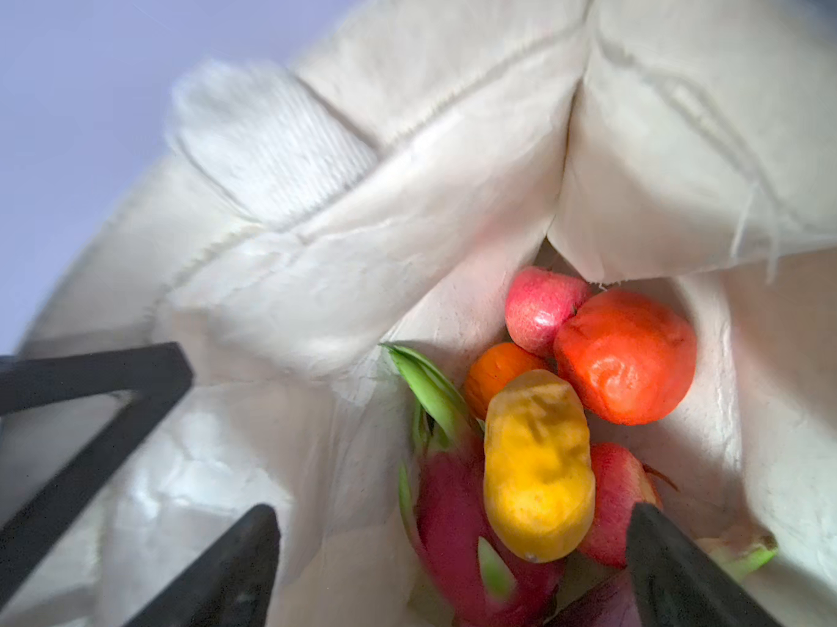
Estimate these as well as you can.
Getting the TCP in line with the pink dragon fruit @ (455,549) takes 0.2 inches to the right and 5.6 inches down.
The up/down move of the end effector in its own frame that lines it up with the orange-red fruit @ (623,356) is 1.4 inches down.
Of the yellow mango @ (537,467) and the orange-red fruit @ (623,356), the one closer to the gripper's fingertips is the yellow mango.
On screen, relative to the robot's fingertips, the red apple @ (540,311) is higher.
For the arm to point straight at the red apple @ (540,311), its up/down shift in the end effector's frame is 1.3 inches down.
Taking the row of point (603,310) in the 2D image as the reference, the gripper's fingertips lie below it.
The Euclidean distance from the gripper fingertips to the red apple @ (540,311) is 6.6 inches.
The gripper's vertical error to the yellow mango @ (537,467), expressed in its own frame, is 2.6 inches down.
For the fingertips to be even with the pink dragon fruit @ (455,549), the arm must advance 3.4 inches.
